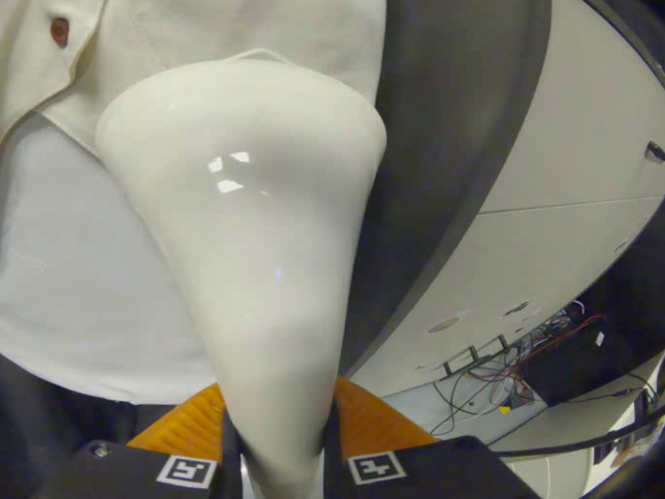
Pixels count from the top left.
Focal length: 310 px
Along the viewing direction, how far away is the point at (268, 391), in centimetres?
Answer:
9.2 centimetres
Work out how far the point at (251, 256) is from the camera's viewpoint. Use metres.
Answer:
0.092 metres
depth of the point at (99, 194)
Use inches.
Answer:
4.0 inches
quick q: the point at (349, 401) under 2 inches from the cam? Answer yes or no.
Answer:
no
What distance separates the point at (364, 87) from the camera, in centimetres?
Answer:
10.5 centimetres
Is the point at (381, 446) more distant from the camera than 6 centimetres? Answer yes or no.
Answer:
yes
